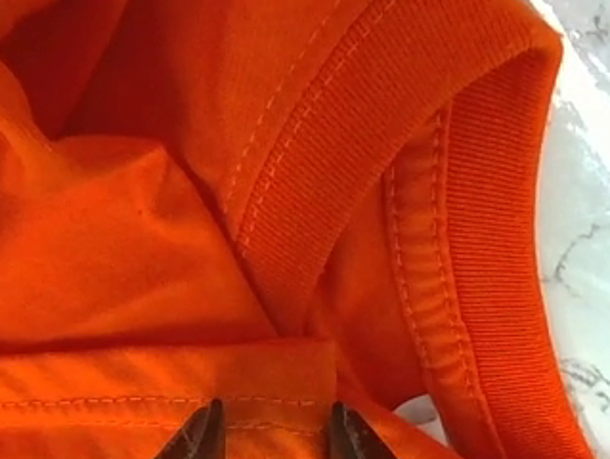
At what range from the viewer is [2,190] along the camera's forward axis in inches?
5.26

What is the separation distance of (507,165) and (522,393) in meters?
0.048

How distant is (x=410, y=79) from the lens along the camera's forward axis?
12.3 centimetres

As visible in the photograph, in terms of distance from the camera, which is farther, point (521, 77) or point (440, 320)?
point (440, 320)

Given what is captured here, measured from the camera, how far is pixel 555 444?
0.503ft

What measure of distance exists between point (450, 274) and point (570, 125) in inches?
1.34

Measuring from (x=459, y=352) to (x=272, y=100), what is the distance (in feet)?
0.204

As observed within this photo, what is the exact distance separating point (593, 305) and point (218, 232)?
7.5cm

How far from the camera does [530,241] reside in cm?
14.1

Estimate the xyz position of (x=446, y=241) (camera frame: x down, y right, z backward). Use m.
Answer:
(0.003, 0.027, -0.142)

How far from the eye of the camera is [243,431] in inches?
5.79

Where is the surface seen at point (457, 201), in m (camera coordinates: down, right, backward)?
(-0.005, 0.028, -0.139)

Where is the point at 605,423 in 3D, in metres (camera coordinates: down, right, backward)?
(0.042, 0.065, -0.159)

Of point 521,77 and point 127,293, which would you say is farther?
point 127,293

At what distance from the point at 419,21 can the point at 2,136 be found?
0.070 meters

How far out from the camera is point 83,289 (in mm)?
149

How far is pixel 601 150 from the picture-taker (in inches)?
5.42

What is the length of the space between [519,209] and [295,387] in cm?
5.4

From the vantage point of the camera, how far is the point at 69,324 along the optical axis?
15.3cm

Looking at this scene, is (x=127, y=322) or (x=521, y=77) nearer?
(x=521, y=77)

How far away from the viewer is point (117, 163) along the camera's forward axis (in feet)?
0.438
